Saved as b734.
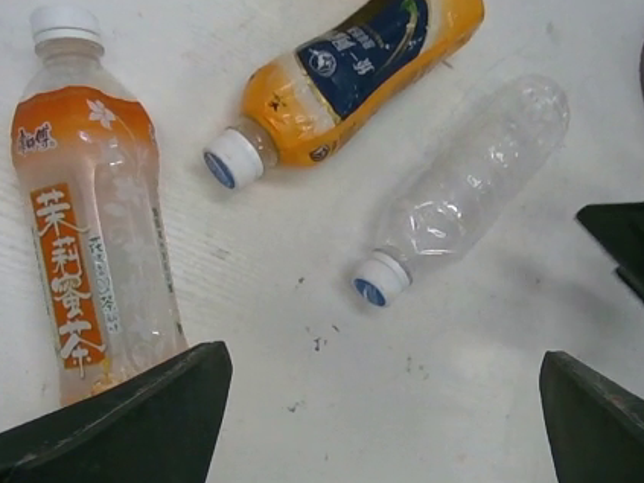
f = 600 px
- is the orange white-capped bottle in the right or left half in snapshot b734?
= left
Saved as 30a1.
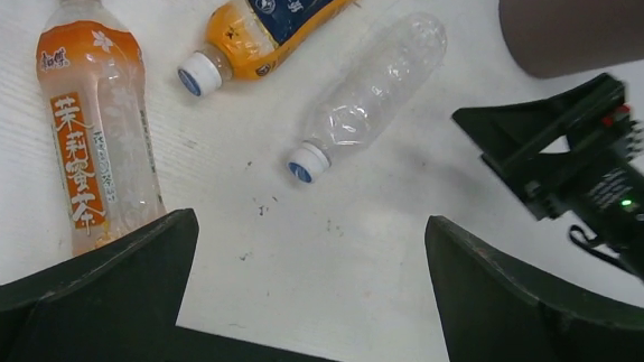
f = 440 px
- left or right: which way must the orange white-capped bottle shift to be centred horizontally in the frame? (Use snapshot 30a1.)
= right
